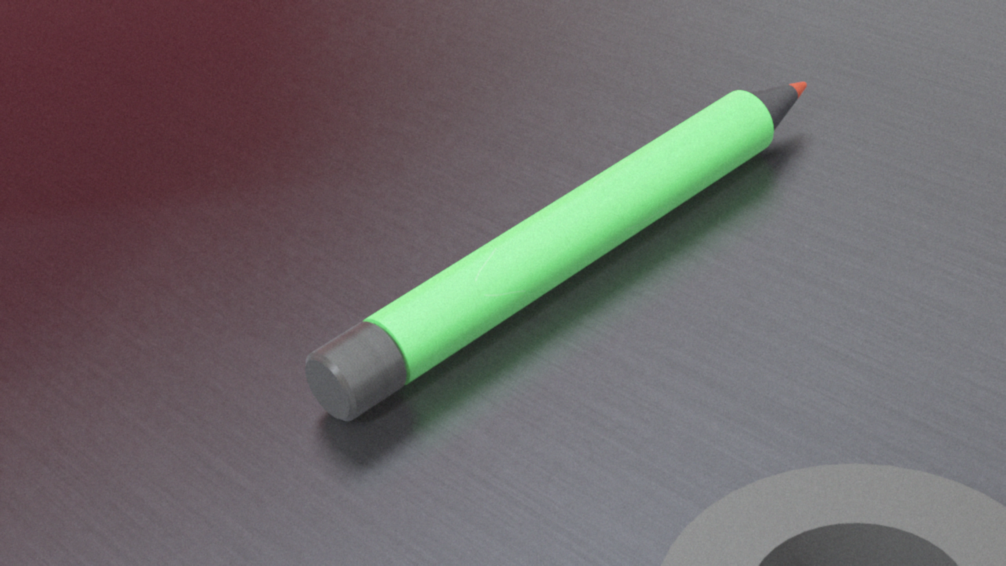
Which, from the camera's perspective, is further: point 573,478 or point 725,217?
point 725,217

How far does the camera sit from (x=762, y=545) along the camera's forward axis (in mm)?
256

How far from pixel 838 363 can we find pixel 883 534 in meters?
0.07

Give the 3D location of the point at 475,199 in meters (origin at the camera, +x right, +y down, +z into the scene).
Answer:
(-0.006, -0.019, 0.389)

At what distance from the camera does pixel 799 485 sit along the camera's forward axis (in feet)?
0.88

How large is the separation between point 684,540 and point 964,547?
0.04m

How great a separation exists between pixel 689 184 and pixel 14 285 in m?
0.15

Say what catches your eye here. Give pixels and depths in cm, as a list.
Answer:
- marker [541,252]: 34.4 cm

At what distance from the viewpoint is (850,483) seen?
0.871ft

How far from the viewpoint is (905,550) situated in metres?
0.26

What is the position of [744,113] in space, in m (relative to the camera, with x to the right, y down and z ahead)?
(0.054, -0.038, 0.378)

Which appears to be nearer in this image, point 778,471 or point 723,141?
point 778,471

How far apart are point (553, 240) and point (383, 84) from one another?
4.47 inches

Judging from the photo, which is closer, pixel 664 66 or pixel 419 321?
pixel 419 321

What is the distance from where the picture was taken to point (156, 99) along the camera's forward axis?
45.2 centimetres

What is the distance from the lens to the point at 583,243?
1.147ft

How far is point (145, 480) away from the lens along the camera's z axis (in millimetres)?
318

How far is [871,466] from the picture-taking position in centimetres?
26.8
